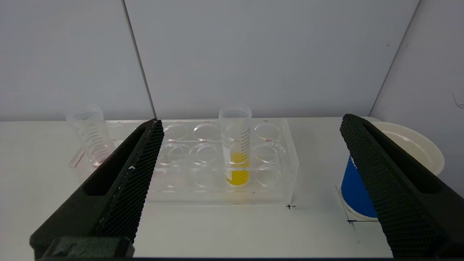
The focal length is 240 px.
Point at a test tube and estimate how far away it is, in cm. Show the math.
Pixel: (239, 150)
Edge pixels: (222, 145), (249, 145)
Apparent size = 249 - 222 = 27 px
Actual size ≈ 2.7 cm
Depth = focal length × actual size / apparent size = 240 × 2.7 / 27 = 24.0 cm
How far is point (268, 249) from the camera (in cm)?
24.4
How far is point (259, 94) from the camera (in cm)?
40.3
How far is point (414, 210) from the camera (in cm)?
7.3
